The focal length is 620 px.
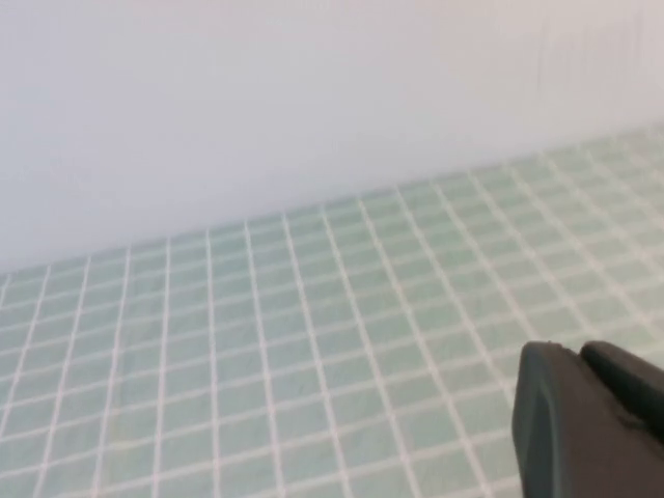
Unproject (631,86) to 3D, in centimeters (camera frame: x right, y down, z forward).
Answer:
(38.1, -21.5, 79.4)

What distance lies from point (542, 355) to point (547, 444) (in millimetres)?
25

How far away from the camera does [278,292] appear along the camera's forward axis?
665 millimetres

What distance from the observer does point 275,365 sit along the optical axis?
0.578m

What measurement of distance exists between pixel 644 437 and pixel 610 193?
0.703 m

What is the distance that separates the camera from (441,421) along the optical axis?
50.0 centimetres

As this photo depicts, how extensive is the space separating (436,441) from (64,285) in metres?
0.476

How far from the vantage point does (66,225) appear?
0.751 metres

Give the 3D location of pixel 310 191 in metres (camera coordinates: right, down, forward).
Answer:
(-0.022, -0.083, 0.787)

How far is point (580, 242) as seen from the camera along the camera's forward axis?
657 millimetres

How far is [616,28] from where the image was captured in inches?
29.23

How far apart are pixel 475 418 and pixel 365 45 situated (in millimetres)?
413

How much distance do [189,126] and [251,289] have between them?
0.649 feet

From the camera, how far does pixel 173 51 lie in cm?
64.7

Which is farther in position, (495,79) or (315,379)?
(495,79)

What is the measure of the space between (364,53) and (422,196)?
0.188 metres

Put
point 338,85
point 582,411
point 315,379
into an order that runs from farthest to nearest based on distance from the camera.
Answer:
point 338,85 > point 315,379 > point 582,411

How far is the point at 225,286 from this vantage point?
68.7 cm

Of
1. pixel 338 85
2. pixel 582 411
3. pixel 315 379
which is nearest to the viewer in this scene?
pixel 582 411

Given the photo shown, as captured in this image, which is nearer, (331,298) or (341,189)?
(331,298)

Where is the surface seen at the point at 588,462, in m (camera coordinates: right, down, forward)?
(0.031, 0.024, 0.074)

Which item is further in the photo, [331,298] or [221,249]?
[221,249]

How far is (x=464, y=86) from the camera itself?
0.744m
